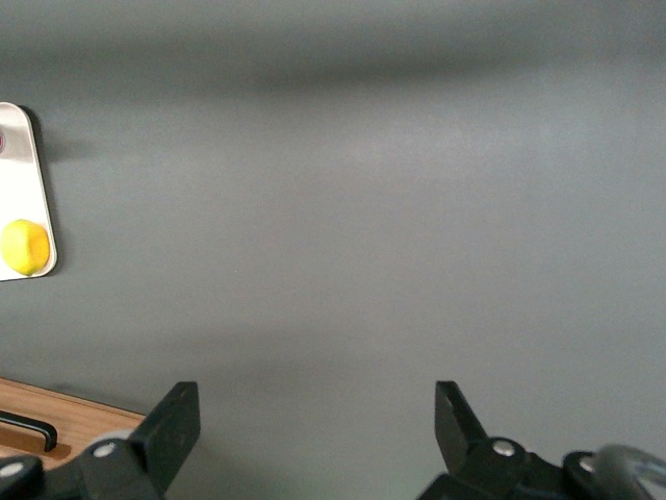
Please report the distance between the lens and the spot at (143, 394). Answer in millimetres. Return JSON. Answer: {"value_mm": 658}
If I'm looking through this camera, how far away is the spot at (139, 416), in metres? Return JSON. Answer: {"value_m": 0.646}
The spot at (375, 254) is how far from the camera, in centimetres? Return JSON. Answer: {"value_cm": 62.0}
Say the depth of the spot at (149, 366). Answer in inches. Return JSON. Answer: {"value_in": 25.7}
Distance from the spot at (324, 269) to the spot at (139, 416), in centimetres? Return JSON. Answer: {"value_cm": 36.8}
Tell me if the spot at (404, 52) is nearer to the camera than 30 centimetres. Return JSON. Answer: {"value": false}
